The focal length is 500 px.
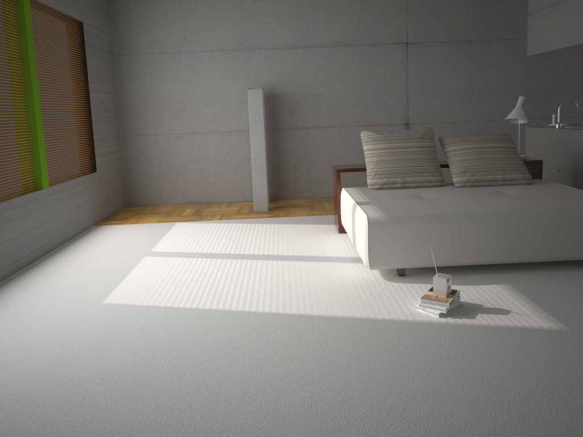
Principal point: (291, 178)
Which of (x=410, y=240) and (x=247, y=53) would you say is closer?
(x=410, y=240)

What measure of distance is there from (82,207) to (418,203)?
4.09 metres

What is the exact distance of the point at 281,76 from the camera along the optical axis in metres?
7.65

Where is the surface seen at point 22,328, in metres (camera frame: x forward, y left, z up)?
(3.33, 1.78, -0.99)

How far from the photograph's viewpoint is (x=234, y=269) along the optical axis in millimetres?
4408

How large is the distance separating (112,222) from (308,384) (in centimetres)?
486

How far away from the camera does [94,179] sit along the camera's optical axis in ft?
21.6

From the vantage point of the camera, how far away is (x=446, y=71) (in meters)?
7.70

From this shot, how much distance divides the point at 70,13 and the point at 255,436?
18.4ft

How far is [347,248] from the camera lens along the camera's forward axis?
16.2 ft

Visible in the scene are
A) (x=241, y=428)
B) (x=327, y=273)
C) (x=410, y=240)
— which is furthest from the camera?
(x=327, y=273)

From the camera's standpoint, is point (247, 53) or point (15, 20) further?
point (247, 53)

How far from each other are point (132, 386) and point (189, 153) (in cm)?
547

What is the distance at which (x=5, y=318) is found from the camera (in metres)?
3.51

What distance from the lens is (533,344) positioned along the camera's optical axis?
9.23 ft

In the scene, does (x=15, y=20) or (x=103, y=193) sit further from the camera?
(x=103, y=193)

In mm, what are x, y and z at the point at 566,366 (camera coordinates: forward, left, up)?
(2564, -1402, -961)

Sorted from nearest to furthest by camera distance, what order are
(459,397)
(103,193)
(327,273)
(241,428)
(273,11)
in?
(241,428) → (459,397) → (327,273) → (103,193) → (273,11)

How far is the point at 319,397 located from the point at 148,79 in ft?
20.5

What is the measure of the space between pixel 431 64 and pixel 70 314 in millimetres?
6166

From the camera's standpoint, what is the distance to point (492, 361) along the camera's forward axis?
265cm

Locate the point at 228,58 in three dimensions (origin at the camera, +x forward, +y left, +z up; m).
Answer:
(7.60, 0.96, 1.81)

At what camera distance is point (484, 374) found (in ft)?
8.28
